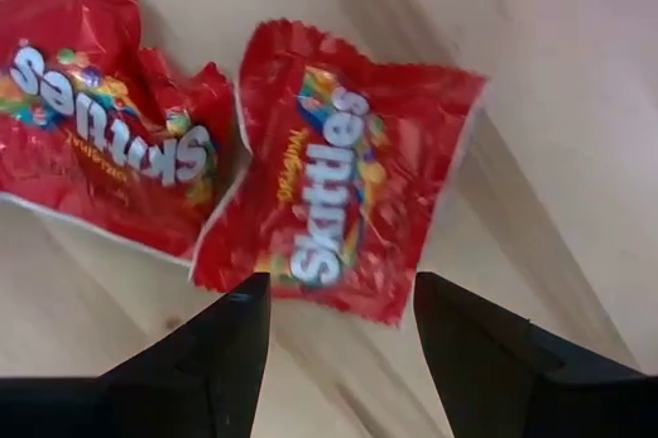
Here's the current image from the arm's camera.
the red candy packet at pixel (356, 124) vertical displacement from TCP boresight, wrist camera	42 mm up
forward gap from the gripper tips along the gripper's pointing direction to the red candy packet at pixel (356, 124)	19 mm
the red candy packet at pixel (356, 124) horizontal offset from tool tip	1 mm right
